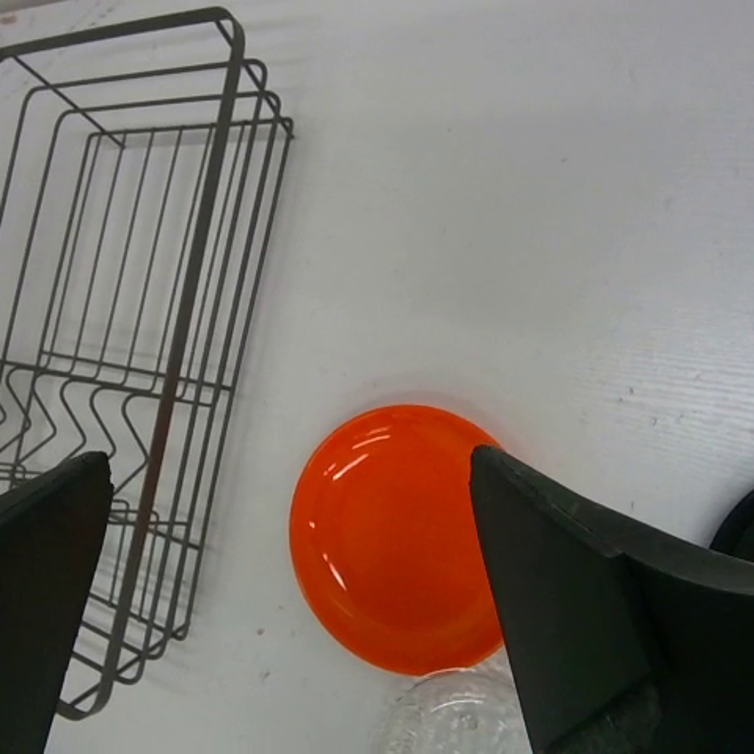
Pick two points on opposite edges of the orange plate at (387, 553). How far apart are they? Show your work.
Actual size: about 15.1 cm
Opposite edges: (390, 407), (397, 671)
Apparent size = sqrt((397 - 390)^2 + (671 - 407)^2) = 264 px
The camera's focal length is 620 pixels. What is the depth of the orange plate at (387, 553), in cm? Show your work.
Depth = focal length * actual size / apparent size = 620 * 15.1 / 264 = 35.5 cm
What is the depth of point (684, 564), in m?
0.076
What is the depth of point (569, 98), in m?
0.357
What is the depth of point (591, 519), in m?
0.095
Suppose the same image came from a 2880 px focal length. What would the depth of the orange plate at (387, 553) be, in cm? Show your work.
Depth = focal length * actual size / apparent size = 2880 * 15.1 / 264 = 164.7 cm
